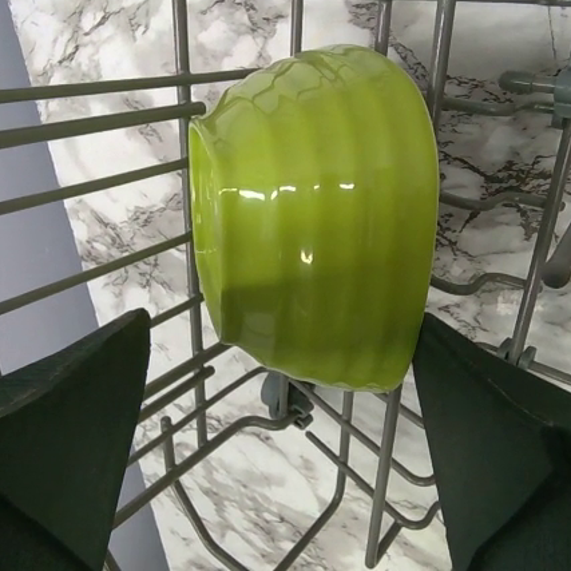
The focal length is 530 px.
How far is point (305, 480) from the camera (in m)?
0.339
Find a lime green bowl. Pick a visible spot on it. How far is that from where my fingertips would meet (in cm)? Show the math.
Where the fingertips would meet: pixel (280, 323), depth ≈ 14.9 cm
Lime green bowl: pixel (316, 166), depth ≈ 11.7 cm
Forward = object depth − fingertip depth = 11.7 − 14.9 = -3.2 cm
Right of the fingertips ≈ 0.9 cm
Down from the fingertips ≈ -3.9 cm
Straight-line distance = √(forward² + right² + down²) = √((-3.2)² + 0.9² + (-3.9)²) = 5.1 cm
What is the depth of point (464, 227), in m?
0.220
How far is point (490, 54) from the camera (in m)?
0.193
